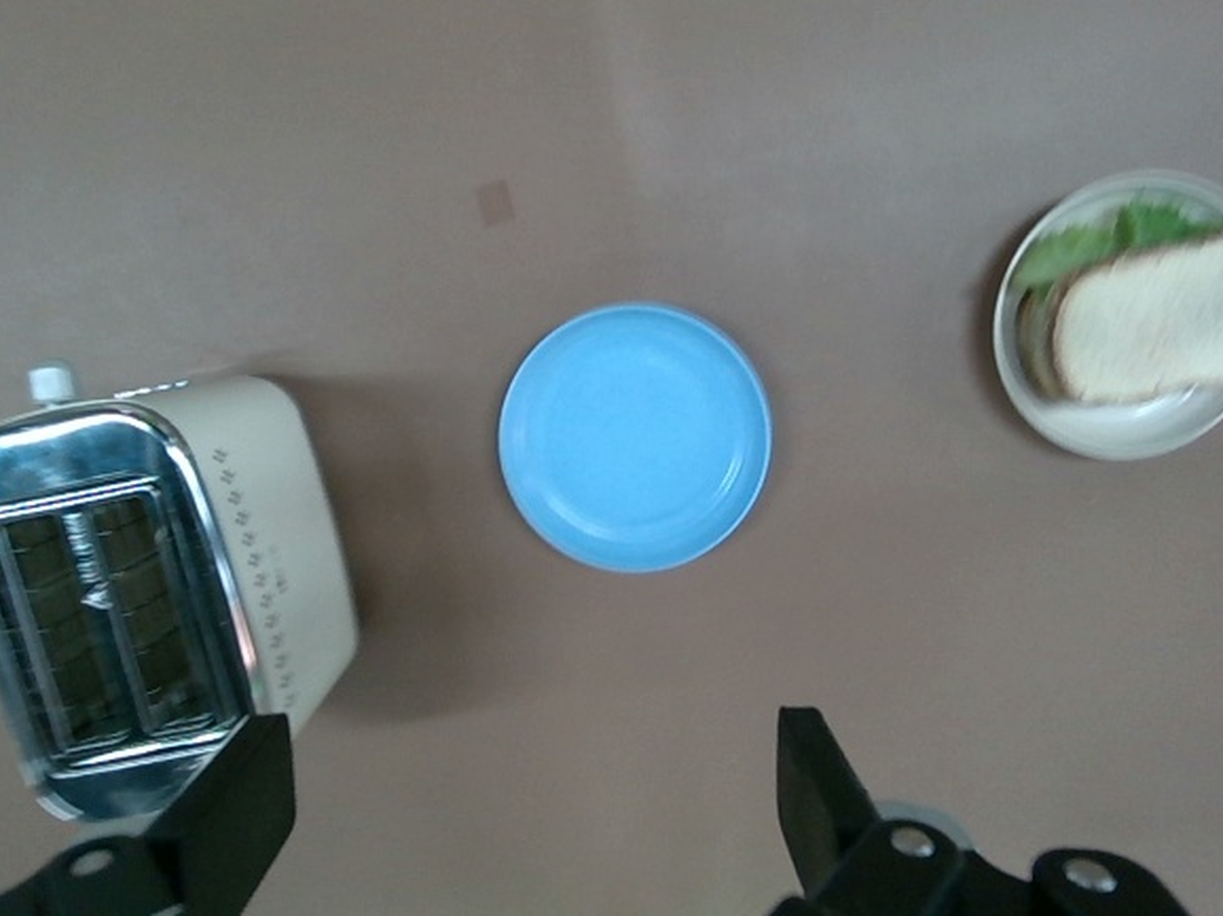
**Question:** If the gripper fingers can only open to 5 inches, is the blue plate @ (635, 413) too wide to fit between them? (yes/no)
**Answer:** yes

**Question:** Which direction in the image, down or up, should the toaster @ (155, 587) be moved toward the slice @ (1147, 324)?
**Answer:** up

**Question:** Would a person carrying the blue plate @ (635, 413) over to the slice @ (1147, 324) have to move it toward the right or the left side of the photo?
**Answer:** right

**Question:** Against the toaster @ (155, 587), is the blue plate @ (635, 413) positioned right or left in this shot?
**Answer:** right

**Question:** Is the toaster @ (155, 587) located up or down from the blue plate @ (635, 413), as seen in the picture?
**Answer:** down

